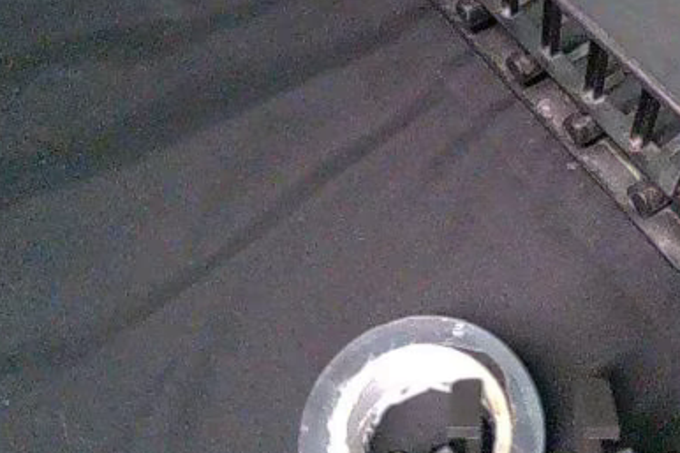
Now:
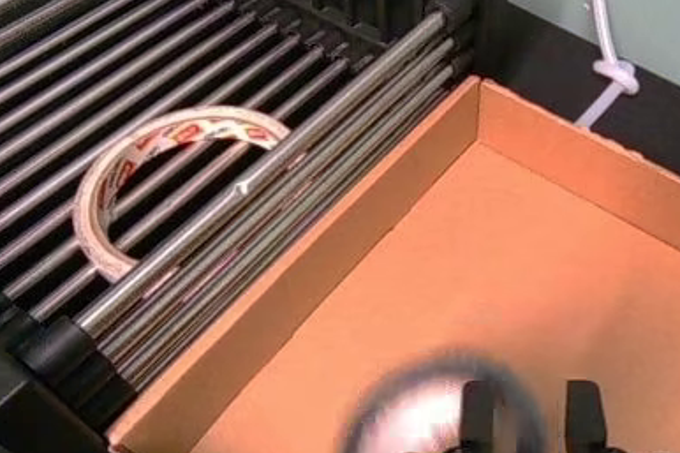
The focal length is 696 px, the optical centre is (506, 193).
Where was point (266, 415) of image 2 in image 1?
out of view
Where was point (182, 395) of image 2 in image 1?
out of view
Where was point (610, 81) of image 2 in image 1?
out of view
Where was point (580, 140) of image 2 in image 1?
out of view
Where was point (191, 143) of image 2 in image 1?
out of view
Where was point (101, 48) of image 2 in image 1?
out of view
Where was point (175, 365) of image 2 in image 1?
out of view
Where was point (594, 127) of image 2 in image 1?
out of view
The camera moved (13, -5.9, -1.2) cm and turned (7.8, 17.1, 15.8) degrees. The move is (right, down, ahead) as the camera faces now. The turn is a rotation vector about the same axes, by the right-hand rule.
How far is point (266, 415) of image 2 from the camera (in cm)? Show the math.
Match in image 1: out of view, so can't triangulate
Estimated depth ≈ 24.8 cm
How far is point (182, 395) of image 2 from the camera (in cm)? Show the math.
Match in image 1: out of view, so can't triangulate
Estimated depth ≈ 22.1 cm
